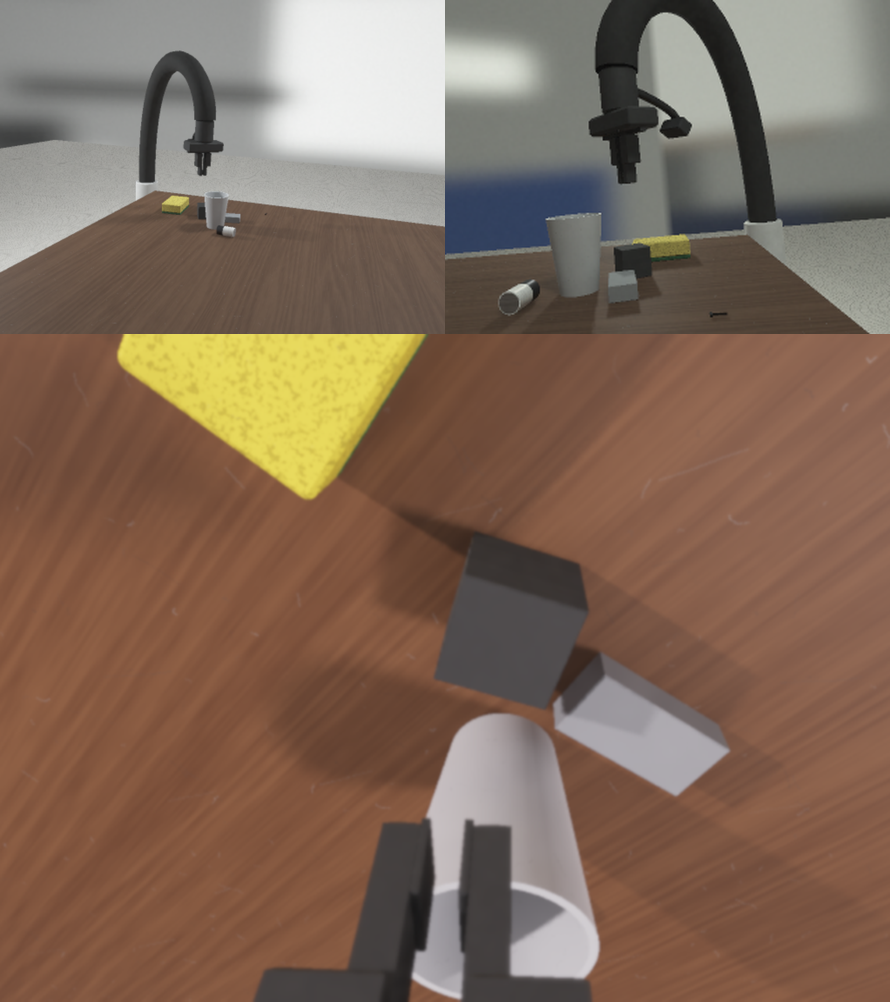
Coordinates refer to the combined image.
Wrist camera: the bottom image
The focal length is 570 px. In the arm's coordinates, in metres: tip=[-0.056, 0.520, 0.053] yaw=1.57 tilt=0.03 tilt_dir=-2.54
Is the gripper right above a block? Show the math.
Block: at (512, 621)
Spot straight below the gripper: (482, 624)
Error right in the image ~ 0.011 m
Error up in the image ~ 0.001 m
Image right, in the arm's axes = (cos(yaw), sin(yaw)) = (cos(1.57), sin(1.57)) = (0.001, 1.000)
Image up, in the arm's axes = (-sin(yaw), cos(yaw)) = (-1.000, 0.001)
Move = error right * image right + error up * image up = 0.011 * (0.001, 1.000) + 0.001 * (-1.000, 0.001) = (-0.001, 0.011) m
New position = tip + move = (-0.056, 0.520) + (-0.001, 0.011) = (-0.057, 0.531) m
Length of the move = sqrt((-0.001)**2 + 0.011**2) = 0.011 m
Lined up (within 0.02 m)? 0.011 < 0.02, so yes
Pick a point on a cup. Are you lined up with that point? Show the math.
Cup: at (529, 799)
Spot straight below the gripper: (482, 624)
Error right in the image ~ 0.019 m
Error up in the image ~ -0.066 m
Image right, in the arm's axes = (cos(yaw), sin(yaw)) = (cos(1.57), sin(1.57)) = (0.001, 1.000)
Image up, in the arm's axes = (-sin(yaw), cos(yaw)) = (-1.000, 0.001)
Move = error right * image right + error up * image up = 0.019 * (0.001, 1.000) + (-0.066) * (-1.000, 0.001) = (0.066, 0.019) m
New position = tip + move = (-0.056, 0.520) + (0.066, 0.019) = (0.010, 0.539) m
Length of the move = sqrt(0.066**2 + 0.019**2) = 0.069 m
Lined up (within 0.02 m)? 0.069 >= 0.02, so no
